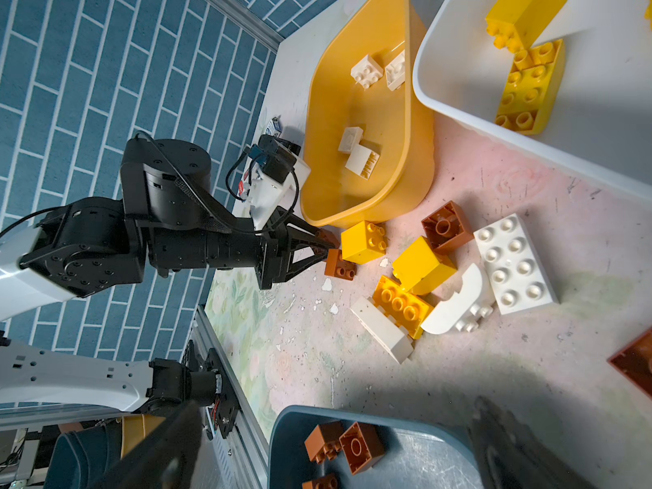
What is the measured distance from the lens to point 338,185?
0.387 m

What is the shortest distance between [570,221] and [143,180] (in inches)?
12.55

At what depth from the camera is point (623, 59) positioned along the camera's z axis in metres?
0.186

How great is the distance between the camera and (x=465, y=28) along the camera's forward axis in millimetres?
250

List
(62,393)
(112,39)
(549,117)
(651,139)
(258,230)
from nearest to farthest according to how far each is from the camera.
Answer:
(651,139), (549,117), (258,230), (62,393), (112,39)

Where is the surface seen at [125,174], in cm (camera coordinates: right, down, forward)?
(-15.6, -5.1, 21.9)

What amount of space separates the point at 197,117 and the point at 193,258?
58.5 centimetres

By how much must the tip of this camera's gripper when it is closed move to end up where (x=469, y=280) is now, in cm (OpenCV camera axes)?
(10.6, -2.9, 11.0)

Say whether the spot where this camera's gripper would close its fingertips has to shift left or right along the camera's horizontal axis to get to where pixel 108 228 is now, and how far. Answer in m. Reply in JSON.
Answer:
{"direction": "left", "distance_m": 0.183}

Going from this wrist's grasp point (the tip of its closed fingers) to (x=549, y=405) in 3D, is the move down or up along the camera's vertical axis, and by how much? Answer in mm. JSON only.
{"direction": "down", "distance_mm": 45}

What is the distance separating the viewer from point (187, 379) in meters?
0.518

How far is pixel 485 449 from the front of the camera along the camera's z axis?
8.0cm

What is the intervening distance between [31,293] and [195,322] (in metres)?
0.602

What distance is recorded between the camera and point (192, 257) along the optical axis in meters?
0.276

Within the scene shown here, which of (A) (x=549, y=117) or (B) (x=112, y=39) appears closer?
(A) (x=549, y=117)

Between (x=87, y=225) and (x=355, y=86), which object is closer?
(x=87, y=225)

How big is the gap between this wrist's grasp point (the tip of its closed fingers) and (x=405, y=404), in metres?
0.198

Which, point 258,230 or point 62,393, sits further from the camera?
point 62,393

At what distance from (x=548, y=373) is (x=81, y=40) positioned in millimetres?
892

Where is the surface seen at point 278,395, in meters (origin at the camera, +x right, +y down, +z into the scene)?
(-0.073, 0.216, 0.414)

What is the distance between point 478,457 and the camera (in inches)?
3.29

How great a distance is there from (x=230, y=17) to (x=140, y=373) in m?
0.773

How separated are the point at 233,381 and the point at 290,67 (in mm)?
661

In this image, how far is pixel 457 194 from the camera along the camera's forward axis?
0.855 ft

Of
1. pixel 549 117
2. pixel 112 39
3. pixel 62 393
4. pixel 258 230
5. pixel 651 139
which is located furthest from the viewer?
pixel 112 39

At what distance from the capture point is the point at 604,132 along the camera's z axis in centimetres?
18.4

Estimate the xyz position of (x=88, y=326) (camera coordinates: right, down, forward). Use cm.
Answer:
(-58.9, 19.0, 68.4)
